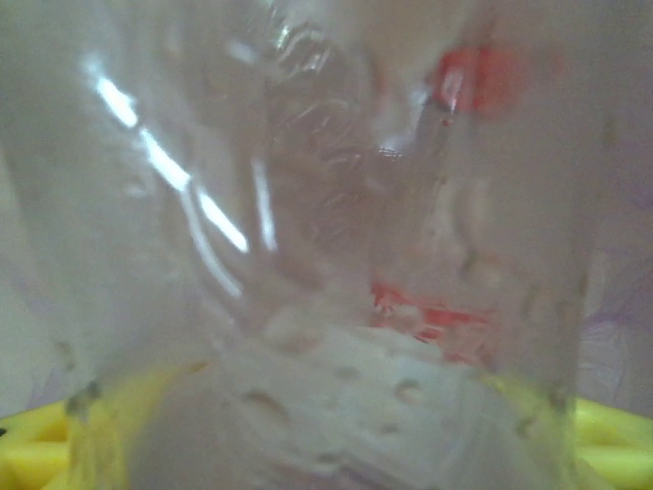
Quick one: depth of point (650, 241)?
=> It's about 23 centimeters away.
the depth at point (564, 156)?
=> Close to 38 centimeters.
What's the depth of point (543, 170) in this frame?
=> Roughly 39 centimeters.
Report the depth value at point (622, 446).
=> 6 centimeters or so.
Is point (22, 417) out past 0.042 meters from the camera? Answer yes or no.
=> Yes.
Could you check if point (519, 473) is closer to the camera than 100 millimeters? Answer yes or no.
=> Yes.
